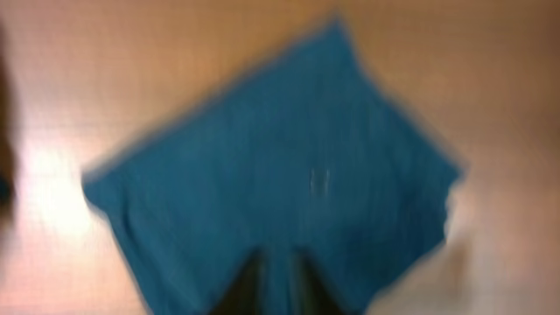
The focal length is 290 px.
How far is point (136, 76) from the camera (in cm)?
28.6
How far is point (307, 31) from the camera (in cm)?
32.9
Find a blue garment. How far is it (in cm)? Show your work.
Location: (298, 169)
Edge pixels: (143, 295), (412, 125)
Size in pixels = √((412 − 143)² + (295 − 125)²) = 318 px
Physical size ≈ 32.1 cm
Distance from the camera = focal length × physical size / size in pixels = 290 × 32.1 / 318 = 29.3 cm
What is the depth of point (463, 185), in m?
0.318
